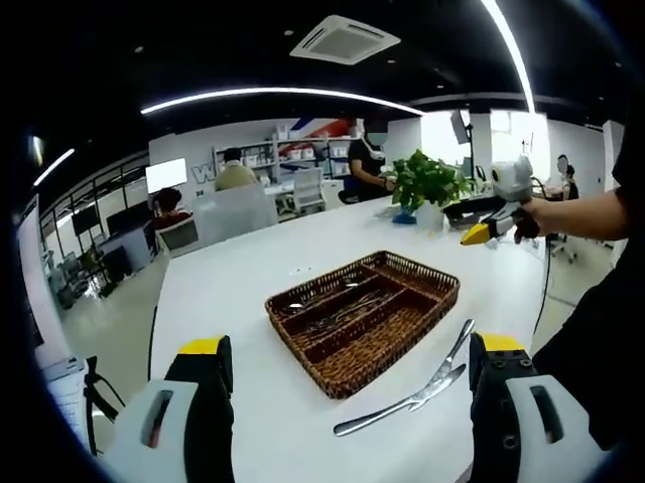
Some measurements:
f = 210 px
**Question:** Guess how far the rectangular tray at pixel (364, 322) is from the lens. Answer in millimeters. Format: JSON
**Answer:** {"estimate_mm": 365}

**Question:** Give me the depth of the smooth white table at pixel (252, 291). Answer in millimeters. Format: JSON
**Answer:** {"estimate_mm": 536}

**Question:** Find the distance between the surface at (504, 287) and the camera. Answer in millimeters. Format: JSON
**Answer:** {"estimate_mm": 430}

**Question:** Guess how far the surface at (439, 173) is from the lens. Answer in millimeters. Format: JSON
**Answer:** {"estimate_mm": 708}

